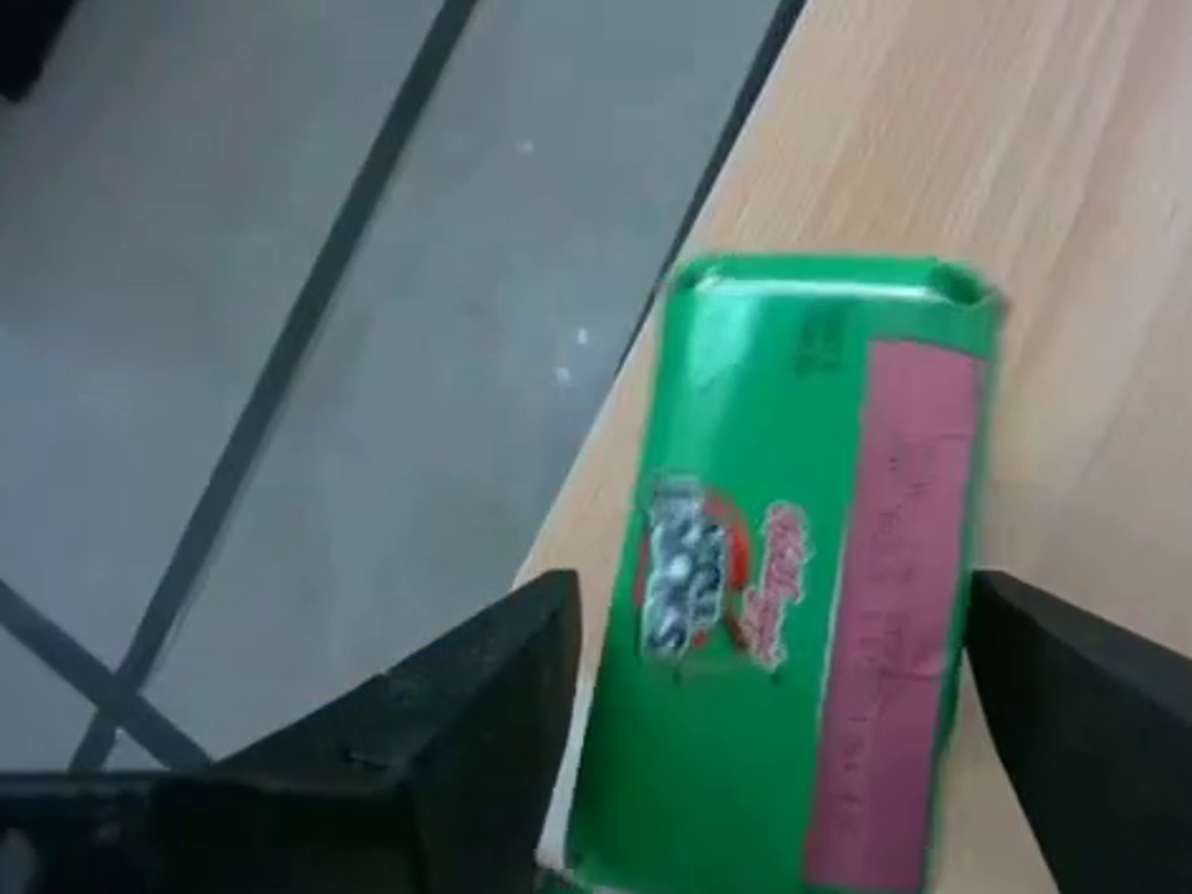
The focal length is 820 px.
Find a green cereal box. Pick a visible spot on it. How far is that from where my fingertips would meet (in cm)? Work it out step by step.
Where the fingertips would meet: at (777, 606), depth ≈ 11.0 cm
Green cereal box: at (811, 665), depth ≈ 8.7 cm
Forward = object depth − fingertip depth = 8.7 − 11.0 = -2.3 cm
Right of the fingertips ≈ 0.2 cm
Down from the fingertips ≈ 0.2 cm
Straight-line distance = √(forward² + right² + down²) = √((-2.3)² + 0.2² + 0.2²) = 2.3 cm
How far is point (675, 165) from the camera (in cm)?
134.0
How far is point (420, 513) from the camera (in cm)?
139.5
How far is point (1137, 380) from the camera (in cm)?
19.5
